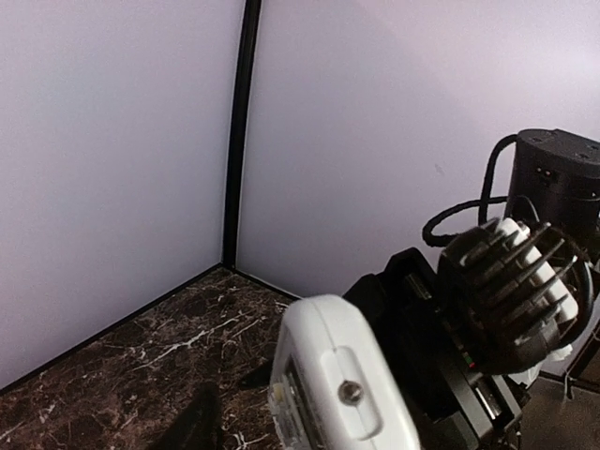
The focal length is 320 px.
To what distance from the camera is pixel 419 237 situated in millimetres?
672

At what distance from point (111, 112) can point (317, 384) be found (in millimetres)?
610

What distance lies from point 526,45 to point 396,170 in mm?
391

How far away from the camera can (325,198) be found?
30.19 inches

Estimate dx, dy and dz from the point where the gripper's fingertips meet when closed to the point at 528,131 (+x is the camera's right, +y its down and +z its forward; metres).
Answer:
(0.131, -0.108, 0.051)

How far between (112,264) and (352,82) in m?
0.646

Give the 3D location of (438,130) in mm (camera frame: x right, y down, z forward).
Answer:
(295, -193, 586)

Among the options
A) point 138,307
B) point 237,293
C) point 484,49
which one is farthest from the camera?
point 237,293

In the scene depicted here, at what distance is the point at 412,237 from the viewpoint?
683 mm

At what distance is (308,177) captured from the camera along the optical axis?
0.774 m

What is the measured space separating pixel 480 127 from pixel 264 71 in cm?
52.3

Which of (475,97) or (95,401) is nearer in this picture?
(95,401)

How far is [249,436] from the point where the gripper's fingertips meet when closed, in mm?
452

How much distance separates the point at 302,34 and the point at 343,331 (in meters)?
0.764

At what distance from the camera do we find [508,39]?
44.7cm

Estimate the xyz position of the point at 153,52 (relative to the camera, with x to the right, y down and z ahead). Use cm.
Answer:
(-27.4, -34.4, 53.0)

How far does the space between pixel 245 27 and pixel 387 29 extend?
362mm

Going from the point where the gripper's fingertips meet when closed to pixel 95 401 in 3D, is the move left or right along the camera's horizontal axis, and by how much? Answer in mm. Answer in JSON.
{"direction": "left", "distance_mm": 345}

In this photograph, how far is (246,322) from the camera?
700mm

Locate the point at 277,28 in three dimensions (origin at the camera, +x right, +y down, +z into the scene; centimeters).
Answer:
(-3.5, -48.5, 68.8)

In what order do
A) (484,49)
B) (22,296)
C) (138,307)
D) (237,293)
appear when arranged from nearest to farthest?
1. (22,296)
2. (484,49)
3. (138,307)
4. (237,293)

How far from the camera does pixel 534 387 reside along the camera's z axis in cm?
53.5

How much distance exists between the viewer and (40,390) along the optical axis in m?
0.405

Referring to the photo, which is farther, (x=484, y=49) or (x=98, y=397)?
(x=484, y=49)

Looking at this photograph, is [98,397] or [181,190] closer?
[98,397]

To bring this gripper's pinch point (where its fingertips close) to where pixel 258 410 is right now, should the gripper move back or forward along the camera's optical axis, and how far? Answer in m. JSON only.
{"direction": "forward", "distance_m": 0.396}

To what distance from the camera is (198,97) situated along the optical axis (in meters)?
0.682
